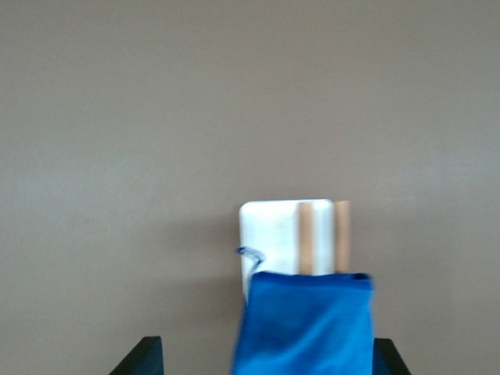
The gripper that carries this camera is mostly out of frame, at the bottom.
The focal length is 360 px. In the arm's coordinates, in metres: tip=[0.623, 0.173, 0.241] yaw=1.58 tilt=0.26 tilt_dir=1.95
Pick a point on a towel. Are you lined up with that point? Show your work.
Towel: at (305, 354)
Going straight down, the gripper lands at: (243, 311)
Error right in the picture ~ 0.045 m
Error up in the picture ~ -0.033 m
Picture right, in the arm's axes = (cos(yaw), sin(yaw)) = (cos(1.58), sin(1.58)) = (-0.009, 1.000)
Picture up, in the arm's axes = (-sin(yaw), cos(yaw)) = (-1.000, -0.009)
Move = error right * picture right + error up * picture up = 0.045 * (-0.009, 1.000) + (-0.033) * (-1.000, -0.009) = (0.033, 0.045) m
New position = tip + move = (0.623, 0.173) + (0.033, 0.045) = (0.656, 0.218) m
Length of the move = sqrt(0.033**2 + 0.045**2) = 0.056 m
Lined up (within 0.02 m)? 0.056 >= 0.02, so no
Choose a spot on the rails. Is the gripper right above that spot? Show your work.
Rails: at (343, 238)
Going straight down, the gripper lands at: (243, 311)
Error right in the picture ~ 0.139 m
Error up in the picture ~ 0.047 m
Picture right, in the arm's axes = (cos(yaw), sin(yaw)) = (cos(1.58), sin(1.58)) = (-0.009, 1.000)
Picture up, in the arm's axes = (-sin(yaw), cos(yaw)) = (-1.000, -0.009)
Move = error right * picture right + error up * picture up = 0.139 * (-0.009, 1.000) + 0.047 * (-1.000, -0.009) = (-0.048, 0.139) m
New position = tip + move = (0.623, 0.173) + (-0.048, 0.139) = (0.575, 0.312) m
Length of the move = sqrt((-0.048)**2 + 0.139**2) = 0.147 m
Lined up (within 0.02 m)? 0.147 >= 0.02, so no
